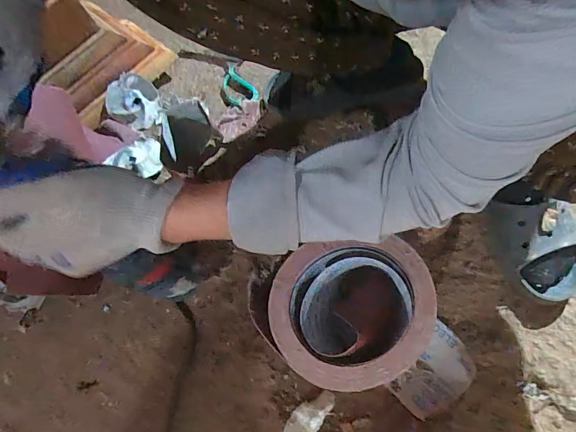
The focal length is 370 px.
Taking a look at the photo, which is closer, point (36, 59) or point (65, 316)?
point (36, 59)

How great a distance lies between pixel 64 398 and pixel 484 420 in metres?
0.522

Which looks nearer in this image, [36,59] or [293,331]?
[36,59]

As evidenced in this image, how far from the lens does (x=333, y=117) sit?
630mm

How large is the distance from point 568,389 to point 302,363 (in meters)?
0.318

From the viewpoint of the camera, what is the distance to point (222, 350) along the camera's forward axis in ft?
1.602

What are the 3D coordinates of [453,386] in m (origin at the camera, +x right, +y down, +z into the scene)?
(0.196, 0.202, 0.433)

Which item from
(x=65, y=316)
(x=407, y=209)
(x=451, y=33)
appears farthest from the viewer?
(x=65, y=316)

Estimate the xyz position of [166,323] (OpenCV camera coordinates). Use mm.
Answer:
(-164, 145, 519)

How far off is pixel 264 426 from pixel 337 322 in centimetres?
14.9

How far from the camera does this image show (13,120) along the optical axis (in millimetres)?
280

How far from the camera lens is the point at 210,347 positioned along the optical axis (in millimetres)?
493

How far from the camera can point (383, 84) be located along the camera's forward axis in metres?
0.606

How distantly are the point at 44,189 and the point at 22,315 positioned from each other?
1.380 feet

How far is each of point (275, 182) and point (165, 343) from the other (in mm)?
342

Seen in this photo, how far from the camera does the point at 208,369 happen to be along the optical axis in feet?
1.584

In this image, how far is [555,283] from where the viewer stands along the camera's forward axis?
17.60 inches

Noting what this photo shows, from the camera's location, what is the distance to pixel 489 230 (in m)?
0.499

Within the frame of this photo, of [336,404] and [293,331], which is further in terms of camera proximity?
[336,404]

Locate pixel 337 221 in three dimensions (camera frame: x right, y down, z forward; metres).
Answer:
(0.036, 0.004, 0.270)

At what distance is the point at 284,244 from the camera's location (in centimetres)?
28.3

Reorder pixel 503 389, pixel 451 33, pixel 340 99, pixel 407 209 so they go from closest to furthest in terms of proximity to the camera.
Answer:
1. pixel 451 33
2. pixel 407 209
3. pixel 503 389
4. pixel 340 99

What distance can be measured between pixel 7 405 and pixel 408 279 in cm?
53.4
